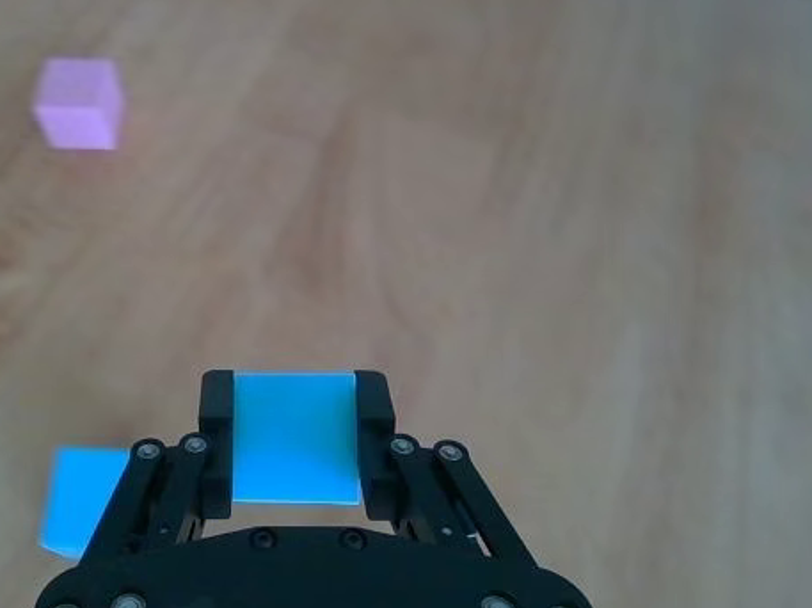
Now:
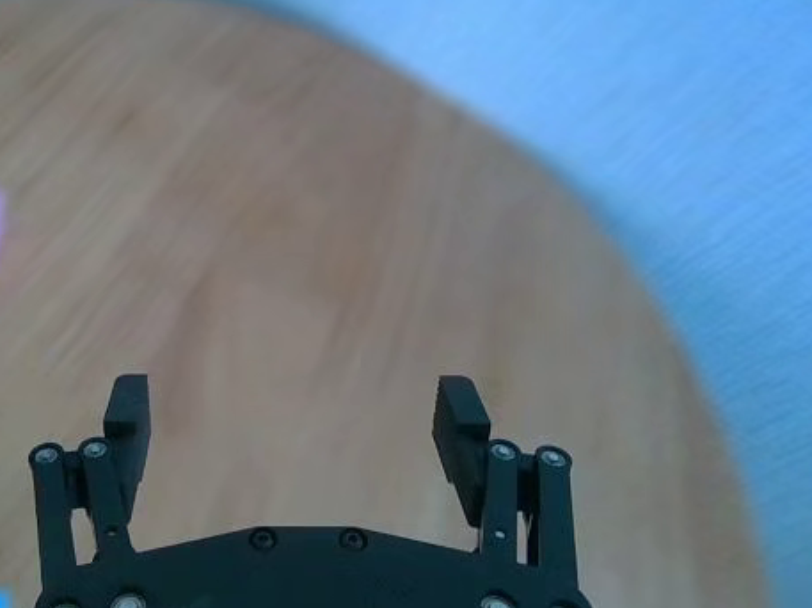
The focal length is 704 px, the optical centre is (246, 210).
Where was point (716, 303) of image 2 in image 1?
out of view
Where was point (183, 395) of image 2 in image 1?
[327, 248]
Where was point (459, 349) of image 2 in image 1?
[662, 169]
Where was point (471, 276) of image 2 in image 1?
[676, 82]
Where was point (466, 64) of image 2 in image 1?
out of view
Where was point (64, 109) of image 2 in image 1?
out of view
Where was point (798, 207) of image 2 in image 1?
out of view
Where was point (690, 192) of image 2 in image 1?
out of view
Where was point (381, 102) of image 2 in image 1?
out of view
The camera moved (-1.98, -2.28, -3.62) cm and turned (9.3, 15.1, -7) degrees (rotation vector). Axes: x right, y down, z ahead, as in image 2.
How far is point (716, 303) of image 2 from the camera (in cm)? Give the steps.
Match in image 1: out of view, so can't triangulate
Depth: about 49.5 cm
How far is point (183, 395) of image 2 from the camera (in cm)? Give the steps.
Match in image 1: (327, 248)
Lens distortion: small
With the camera's turn undone = (327, 248) rotated by (-9.3, -15.1, 7) degrees = (127, 364)
Shift in x = 127 - 183 = -56 px
Pixels from centre = 127 - 246 = -119 px
Depth = (focal length * move right - pixels from centre * move ahead) / shift = (704 * (-1.98) - (-119) * (-3.62)) / (-56) = (-1393.92 - 430.78) / (-56) = -1824.7 / (-56) = 32.6 cm
